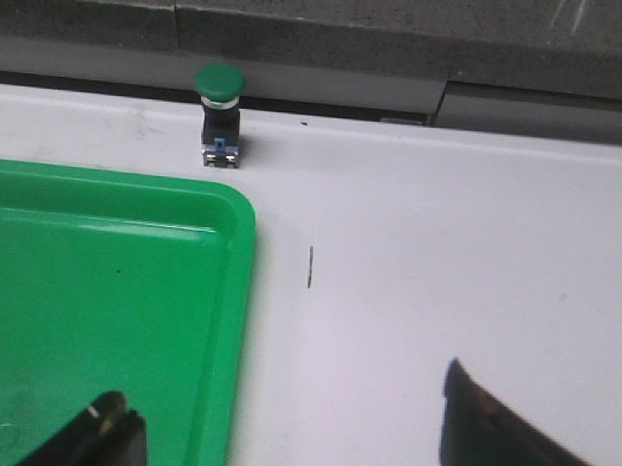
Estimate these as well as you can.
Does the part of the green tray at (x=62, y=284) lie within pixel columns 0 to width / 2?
yes
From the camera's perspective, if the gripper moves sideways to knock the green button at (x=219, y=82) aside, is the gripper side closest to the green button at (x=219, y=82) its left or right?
left
